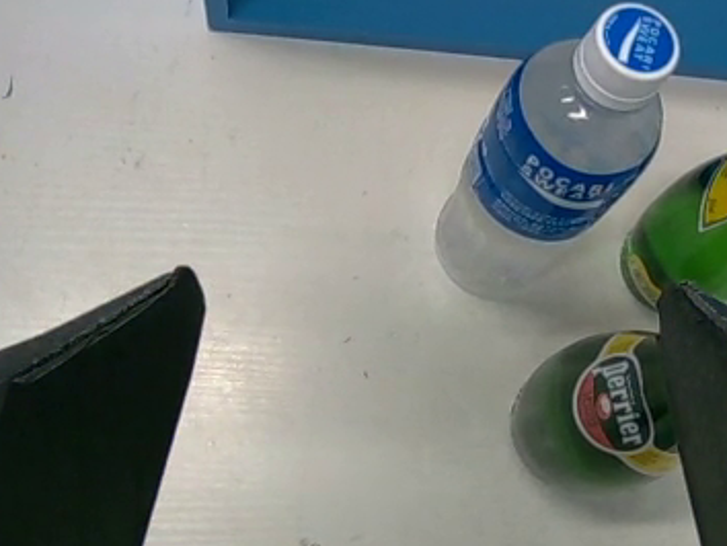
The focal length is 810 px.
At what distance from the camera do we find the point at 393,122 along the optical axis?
0.456 meters

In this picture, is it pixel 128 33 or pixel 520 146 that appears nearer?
pixel 520 146

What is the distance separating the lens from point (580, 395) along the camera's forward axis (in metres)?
0.319

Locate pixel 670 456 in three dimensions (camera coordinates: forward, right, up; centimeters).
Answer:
(29.8, 11.6, -6.9)

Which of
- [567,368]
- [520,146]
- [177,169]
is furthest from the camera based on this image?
[177,169]

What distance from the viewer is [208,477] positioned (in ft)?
1.293

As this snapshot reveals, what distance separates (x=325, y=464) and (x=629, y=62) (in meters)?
0.245

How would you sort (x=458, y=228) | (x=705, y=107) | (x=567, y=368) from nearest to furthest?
(x=567, y=368)
(x=458, y=228)
(x=705, y=107)

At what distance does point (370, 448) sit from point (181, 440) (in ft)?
0.292

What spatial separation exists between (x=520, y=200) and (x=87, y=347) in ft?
0.751

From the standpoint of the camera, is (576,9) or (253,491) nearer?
(253,491)

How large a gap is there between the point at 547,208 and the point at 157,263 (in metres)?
0.208

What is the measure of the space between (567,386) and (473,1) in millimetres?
259

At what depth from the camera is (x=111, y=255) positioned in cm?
41.9

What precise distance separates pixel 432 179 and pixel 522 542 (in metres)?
0.195

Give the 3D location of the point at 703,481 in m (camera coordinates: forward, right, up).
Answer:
(0.120, 0.052, -0.032)

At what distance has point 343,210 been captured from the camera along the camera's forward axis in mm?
438

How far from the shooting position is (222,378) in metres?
0.407

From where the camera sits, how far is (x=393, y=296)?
1.401 ft

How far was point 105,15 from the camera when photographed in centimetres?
45.7

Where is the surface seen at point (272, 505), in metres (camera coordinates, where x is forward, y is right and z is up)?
(0.393, -0.041, -0.108)

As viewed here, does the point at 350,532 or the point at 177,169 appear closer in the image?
the point at 350,532

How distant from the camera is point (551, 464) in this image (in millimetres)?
361
